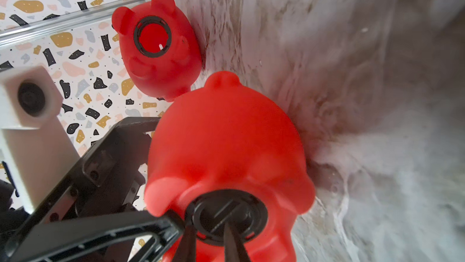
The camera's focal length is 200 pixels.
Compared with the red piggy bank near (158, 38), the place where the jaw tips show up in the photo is lower.
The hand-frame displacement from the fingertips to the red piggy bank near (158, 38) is 64 mm to the left, 64 mm up and 191 mm forward.
